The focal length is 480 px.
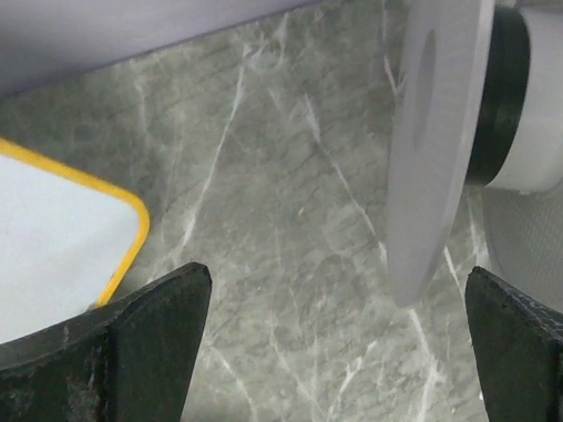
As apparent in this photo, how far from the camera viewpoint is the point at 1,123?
0.347 meters

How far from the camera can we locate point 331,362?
12.47 inches

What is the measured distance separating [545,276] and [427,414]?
0.551ft

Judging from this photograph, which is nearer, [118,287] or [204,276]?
[204,276]

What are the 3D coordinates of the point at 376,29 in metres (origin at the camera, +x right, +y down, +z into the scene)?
(0.065, -0.123, 0.319)

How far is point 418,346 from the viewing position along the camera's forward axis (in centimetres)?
31.0

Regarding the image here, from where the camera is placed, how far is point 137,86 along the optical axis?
1.105 ft

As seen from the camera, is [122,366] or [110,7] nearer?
[122,366]

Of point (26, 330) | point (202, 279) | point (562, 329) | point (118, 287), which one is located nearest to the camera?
point (562, 329)

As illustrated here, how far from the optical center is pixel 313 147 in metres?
0.322

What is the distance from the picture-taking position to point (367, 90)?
0.319 m

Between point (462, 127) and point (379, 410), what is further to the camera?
point (379, 410)

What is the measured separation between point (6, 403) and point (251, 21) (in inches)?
12.08

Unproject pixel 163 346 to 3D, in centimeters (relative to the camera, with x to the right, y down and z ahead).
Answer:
(-2.8, 3.2, 11.9)

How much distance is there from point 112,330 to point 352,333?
0.240 meters

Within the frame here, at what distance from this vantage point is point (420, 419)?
309 mm

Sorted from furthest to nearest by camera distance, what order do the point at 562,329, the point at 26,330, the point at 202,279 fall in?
the point at 26,330 → the point at 202,279 → the point at 562,329

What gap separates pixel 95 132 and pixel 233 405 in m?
0.203

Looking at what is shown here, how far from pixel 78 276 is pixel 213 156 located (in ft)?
0.356

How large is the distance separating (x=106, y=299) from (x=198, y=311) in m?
0.184

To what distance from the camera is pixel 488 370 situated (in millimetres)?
115

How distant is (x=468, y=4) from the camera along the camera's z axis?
0.129 meters

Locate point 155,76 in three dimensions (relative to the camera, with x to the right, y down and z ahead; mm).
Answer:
(-82, -89, 336)
